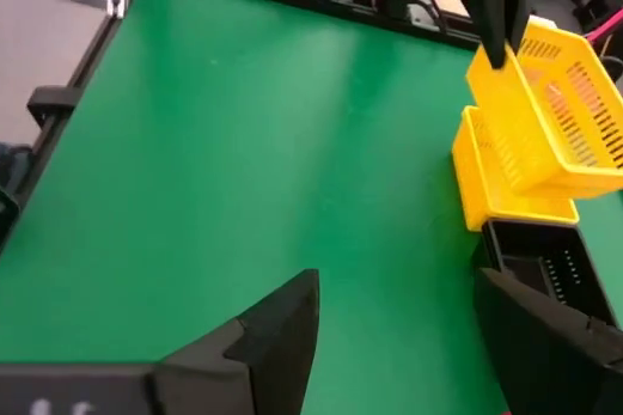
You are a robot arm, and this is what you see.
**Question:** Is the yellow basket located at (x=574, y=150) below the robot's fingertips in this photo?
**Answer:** No.

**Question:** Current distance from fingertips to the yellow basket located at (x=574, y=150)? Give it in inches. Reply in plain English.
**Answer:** The Euclidean distance from the gripper fingertips to the yellow basket located at (x=574, y=150) is 12.0 in.

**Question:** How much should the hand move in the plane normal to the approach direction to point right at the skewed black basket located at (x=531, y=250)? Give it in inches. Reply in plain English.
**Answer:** Aligning the claw with the skewed black basket located at (x=531, y=250) in the gripper frame takes 7.0 in right and 5.1 in down.

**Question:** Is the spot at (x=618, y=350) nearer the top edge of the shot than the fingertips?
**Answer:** No.

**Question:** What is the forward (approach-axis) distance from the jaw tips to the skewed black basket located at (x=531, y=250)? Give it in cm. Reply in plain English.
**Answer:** The forward distance from the fingertips along the tool axis to the skewed black basket located at (x=531, y=250) is 29.0 cm.

